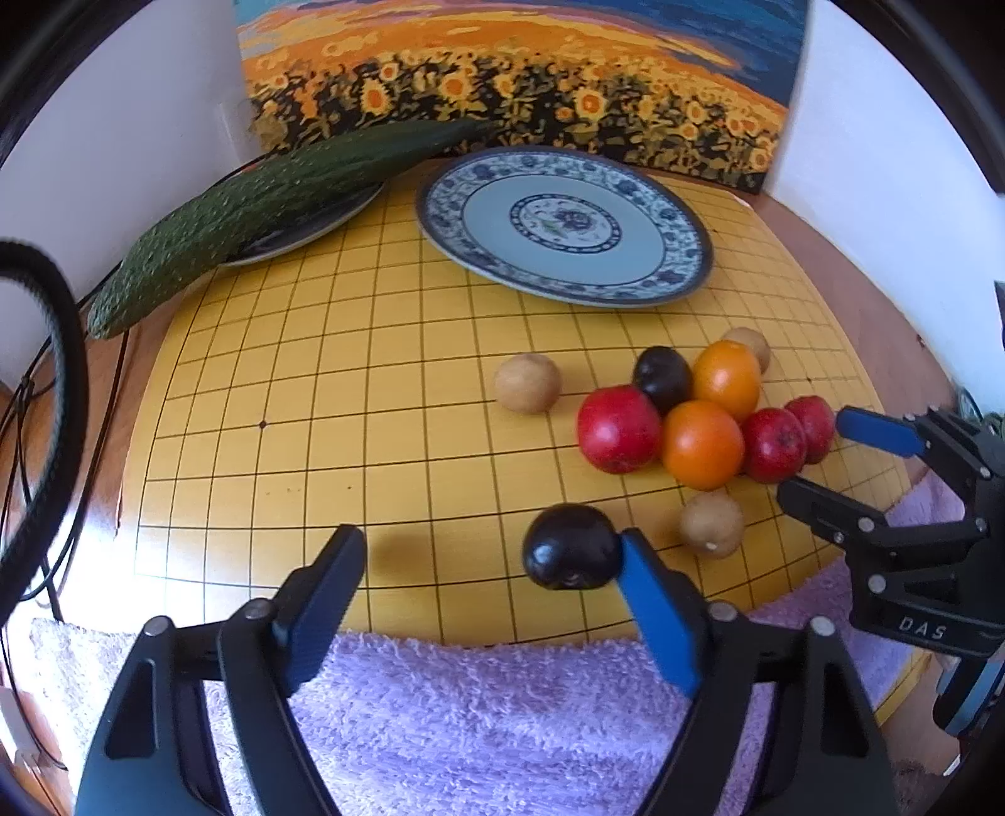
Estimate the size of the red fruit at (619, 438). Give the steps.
Physical size ≈ 2.9 cm
Endpoints: (612, 387), (625, 473)
Apparent size = √((625 − 612)² + (473 − 387)²) = 87 px
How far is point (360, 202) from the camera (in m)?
0.191
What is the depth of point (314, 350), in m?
0.161
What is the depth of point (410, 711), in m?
0.089
